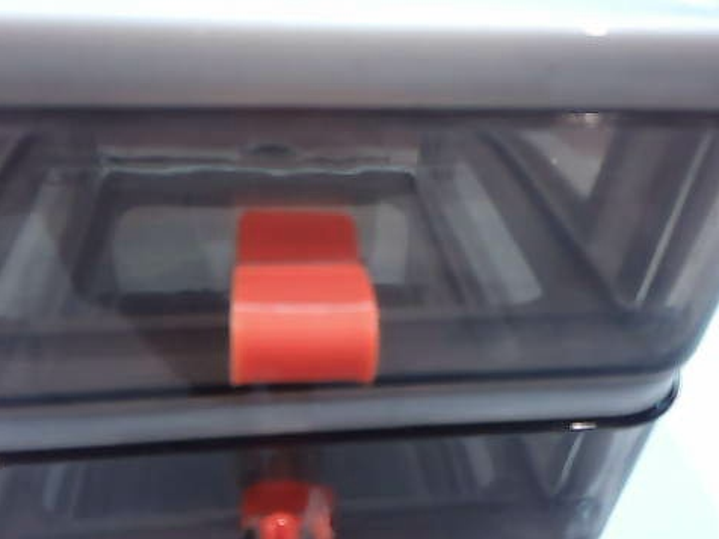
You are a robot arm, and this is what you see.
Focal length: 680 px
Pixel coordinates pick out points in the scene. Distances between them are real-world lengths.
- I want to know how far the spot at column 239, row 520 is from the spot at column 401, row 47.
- About 7.8 centimetres.
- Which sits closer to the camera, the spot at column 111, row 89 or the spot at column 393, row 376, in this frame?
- the spot at column 111, row 89
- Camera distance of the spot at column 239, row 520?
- Estimated at 10.9 centimetres.
